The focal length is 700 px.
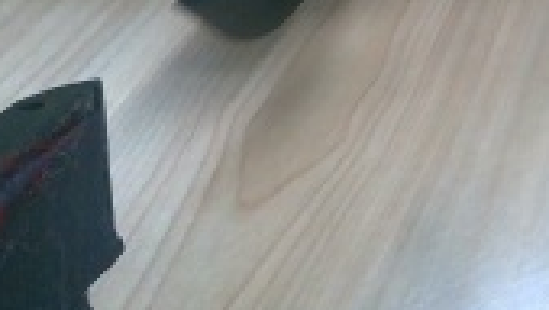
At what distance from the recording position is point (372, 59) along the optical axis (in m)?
0.198

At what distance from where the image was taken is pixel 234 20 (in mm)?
149

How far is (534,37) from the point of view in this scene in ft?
0.697

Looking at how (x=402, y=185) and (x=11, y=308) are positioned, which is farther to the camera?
(x=402, y=185)

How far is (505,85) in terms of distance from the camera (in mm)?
198

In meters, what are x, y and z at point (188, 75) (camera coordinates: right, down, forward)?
(-0.022, -0.021, 0.186)

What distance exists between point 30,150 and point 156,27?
0.122m

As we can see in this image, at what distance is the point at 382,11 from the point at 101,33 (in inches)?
3.27

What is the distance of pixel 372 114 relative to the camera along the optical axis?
0.186 meters

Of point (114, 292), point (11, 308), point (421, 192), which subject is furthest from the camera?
point (421, 192)

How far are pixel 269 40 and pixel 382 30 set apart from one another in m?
0.035

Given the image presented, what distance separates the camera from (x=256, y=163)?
0.565 feet

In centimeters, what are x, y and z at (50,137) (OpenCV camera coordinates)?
(-2.6, -0.2, 8.2)

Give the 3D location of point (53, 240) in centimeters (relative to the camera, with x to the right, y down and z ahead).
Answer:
(-2.5, 0.9, 8.1)

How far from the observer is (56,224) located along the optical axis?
82 millimetres

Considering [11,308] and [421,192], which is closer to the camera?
[11,308]

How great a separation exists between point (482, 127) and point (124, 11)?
0.105 m

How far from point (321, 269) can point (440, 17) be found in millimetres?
97

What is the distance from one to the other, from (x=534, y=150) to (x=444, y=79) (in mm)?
32

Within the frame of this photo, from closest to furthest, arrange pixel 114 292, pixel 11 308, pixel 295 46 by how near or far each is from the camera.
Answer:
1. pixel 11 308
2. pixel 114 292
3. pixel 295 46

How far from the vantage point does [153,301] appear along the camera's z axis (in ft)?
0.487

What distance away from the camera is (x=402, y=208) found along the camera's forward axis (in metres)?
0.169

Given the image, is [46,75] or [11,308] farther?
[46,75]
